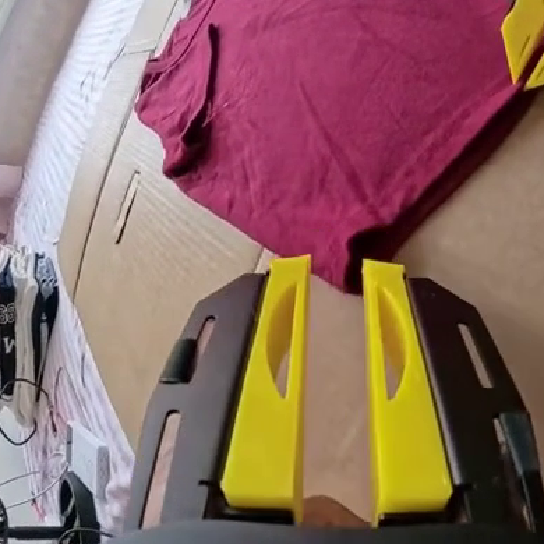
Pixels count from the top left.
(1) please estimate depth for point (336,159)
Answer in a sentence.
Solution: The distance between the camera and point (336,159) comes out to 31.0 cm.
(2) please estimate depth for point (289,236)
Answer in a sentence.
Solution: The distance between the camera and point (289,236) comes out to 33.4 cm.
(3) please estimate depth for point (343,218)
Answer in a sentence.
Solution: The distance between the camera and point (343,218) comes out to 29.4 cm.
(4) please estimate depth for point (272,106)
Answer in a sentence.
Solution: The distance between the camera and point (272,106) comes out to 39.0 cm.
